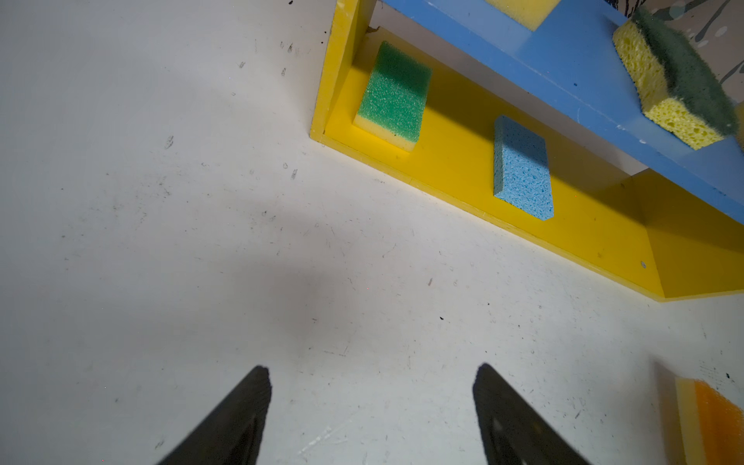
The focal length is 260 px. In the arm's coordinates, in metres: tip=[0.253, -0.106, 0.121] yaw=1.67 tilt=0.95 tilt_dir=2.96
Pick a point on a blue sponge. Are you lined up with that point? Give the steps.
Blue sponge: at (520, 155)
Where the gripper would land, going straight down: (314, 364)
Offset right in the picture: about 0.234 m
Offset up in the picture: about 0.218 m
Picture right, in the arm's axes = (cos(yaw), sin(yaw)) = (cos(1.67), sin(1.67)) = (-0.099, 0.995)
Picture up, in the arm's axes = (-sin(yaw), cos(yaw)) = (-0.995, -0.099)
Move = offset right * picture right + offset up * picture up = 0.234 * (-0.099, 0.995) + 0.218 * (-0.995, -0.099) = (-0.240, 0.211) m
Goal = tip + move = (0.253, -0.106) + (-0.240, 0.211) = (0.013, 0.105) m
Length of the move = sqrt((-0.240)^2 + 0.211^2) = 0.320 m
Lined up (within 0.02 m)? 0.320 >= 0.02, so no
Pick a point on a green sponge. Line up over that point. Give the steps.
Green sponge: at (393, 102)
Where the gripper would land, going straight down: (314, 364)
Offset right in the picture: about 0.056 m
Offset up in the picture: about 0.230 m
Picture right, in the arm's axes = (cos(yaw), sin(yaw)) = (cos(1.67), sin(1.67)) = (-0.099, 0.995)
Picture up, in the arm's axes = (-sin(yaw), cos(yaw)) = (-0.995, -0.099)
Move = offset right * picture right + offset up * picture up = 0.056 * (-0.099, 0.995) + 0.230 * (-0.995, -0.099) = (-0.234, 0.033) m
Goal = tip + move = (0.253, -0.106) + (-0.234, 0.033) = (0.019, -0.073) m
Length of the move = sqrt((-0.234)^2 + 0.033^2) = 0.236 m
Already lined up (within 0.02 m)? 0.236 >= 0.02, so no
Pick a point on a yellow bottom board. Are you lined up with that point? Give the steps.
Yellow bottom board: at (595, 231)
Where the gripper would land, going straight down: (314, 364)
Offset right in the picture: about 0.361 m
Offset up in the picture: about 0.145 m
Picture right, in the arm's axes = (cos(yaw), sin(yaw)) = (cos(1.67), sin(1.67)) = (-0.099, 0.995)
Picture up, in the arm's axes = (-sin(yaw), cos(yaw)) = (-0.995, -0.099)
Move = offset right * picture right + offset up * picture up = 0.361 * (-0.099, 0.995) + 0.145 * (-0.995, -0.099) = (-0.180, 0.345) m
Goal = tip + move = (0.253, -0.106) + (-0.180, 0.345) = (0.073, 0.239) m
Length of the move = sqrt((-0.180)^2 + 0.345^2) = 0.389 m
Lined up (within 0.02 m)? 0.389 >= 0.02, so no
